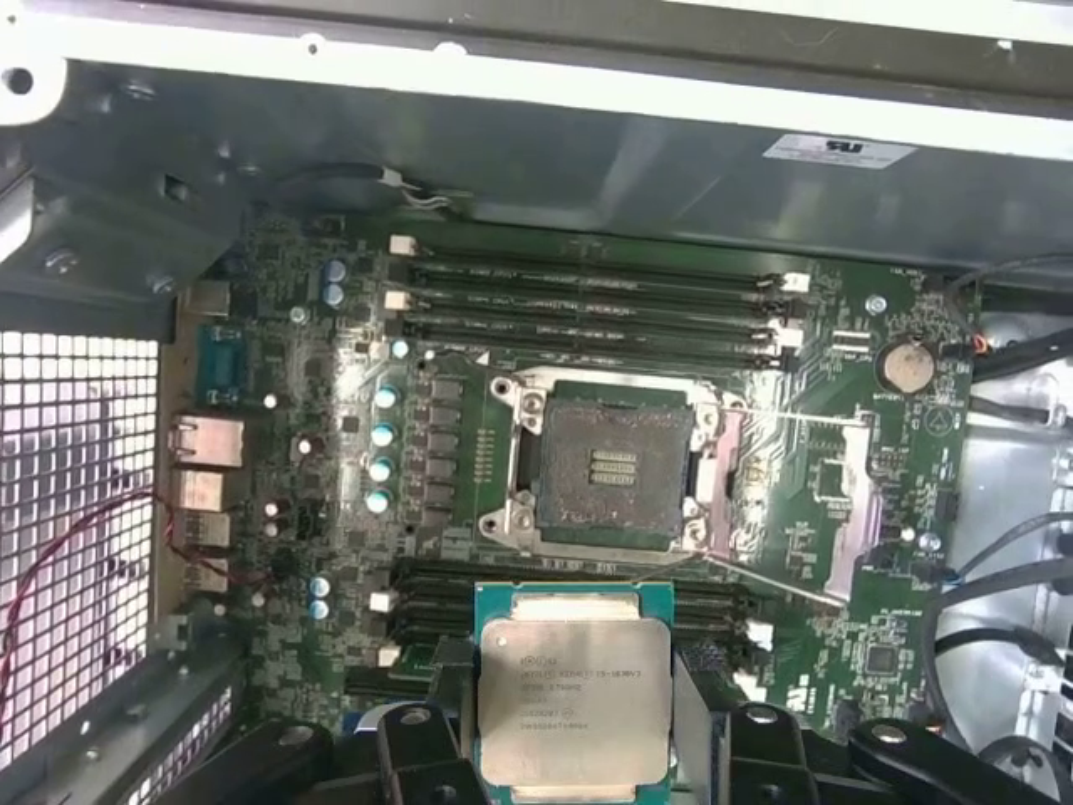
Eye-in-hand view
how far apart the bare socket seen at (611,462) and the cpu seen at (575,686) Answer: Best guess: 13.2cm.
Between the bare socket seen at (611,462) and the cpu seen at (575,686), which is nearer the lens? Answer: The cpu, I think.
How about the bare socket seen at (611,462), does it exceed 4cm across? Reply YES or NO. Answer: YES
